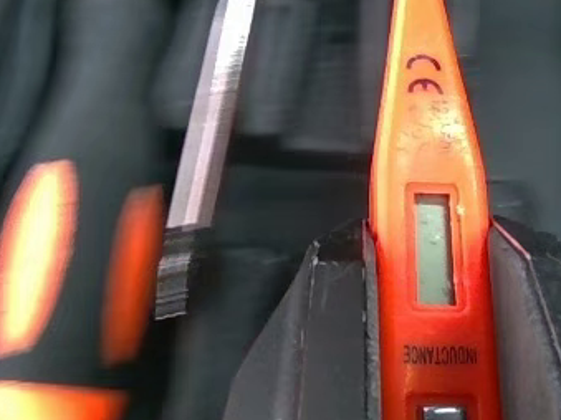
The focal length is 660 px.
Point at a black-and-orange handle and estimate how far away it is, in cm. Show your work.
Location: (70, 272)
Edge pixels: (1, 207), (162, 237)
Apparent size = sqrt((162 - 1)^2 + (237 - 207)^2) = 164 px
Physical size: about 2.6 cm
Distance = focal length * physical size / apparent size = 660 * 2.6 / 164 = 10.5 cm
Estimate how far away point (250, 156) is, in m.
0.119
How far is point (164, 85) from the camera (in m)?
0.119
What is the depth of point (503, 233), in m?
0.089
